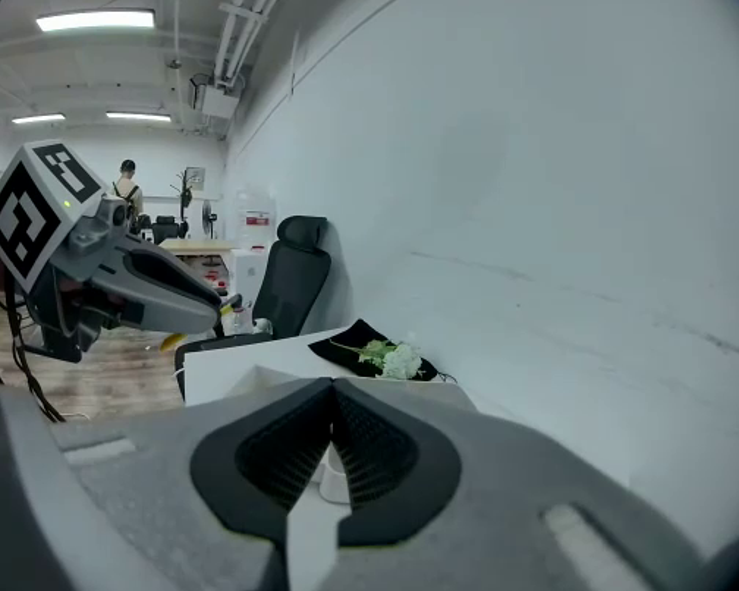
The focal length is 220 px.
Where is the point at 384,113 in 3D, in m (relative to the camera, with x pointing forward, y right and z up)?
(0.668, 0.072, 0.659)

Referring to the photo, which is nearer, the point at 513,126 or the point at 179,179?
the point at 513,126

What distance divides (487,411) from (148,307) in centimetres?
70.4

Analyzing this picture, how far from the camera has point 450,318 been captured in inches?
23.86

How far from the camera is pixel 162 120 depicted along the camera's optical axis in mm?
2417

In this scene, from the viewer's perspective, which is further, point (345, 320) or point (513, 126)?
point (345, 320)

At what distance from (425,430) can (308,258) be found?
0.97m

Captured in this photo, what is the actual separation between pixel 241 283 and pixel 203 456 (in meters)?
1.75

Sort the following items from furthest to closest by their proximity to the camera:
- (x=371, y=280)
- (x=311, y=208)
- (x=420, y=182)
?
1. (x=311, y=208)
2. (x=371, y=280)
3. (x=420, y=182)

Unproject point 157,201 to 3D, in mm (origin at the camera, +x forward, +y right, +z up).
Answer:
(2985, -4102, 1790)

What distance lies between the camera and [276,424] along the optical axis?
0.226 ft

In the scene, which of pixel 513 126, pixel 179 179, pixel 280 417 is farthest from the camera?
pixel 179 179

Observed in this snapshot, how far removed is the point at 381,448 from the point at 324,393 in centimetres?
3.4

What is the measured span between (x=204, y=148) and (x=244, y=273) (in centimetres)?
406.4

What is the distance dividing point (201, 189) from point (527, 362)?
5.24 meters

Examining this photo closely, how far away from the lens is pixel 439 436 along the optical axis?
0.225ft

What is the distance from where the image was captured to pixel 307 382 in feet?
0.33

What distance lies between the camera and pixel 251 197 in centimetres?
144.3

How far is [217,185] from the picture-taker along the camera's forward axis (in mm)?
3568

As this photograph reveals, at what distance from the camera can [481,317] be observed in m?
0.54

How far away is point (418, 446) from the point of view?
0.211 feet

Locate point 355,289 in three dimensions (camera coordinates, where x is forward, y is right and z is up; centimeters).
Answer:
(88.5, -5.5, 2.3)

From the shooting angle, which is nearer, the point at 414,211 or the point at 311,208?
the point at 414,211
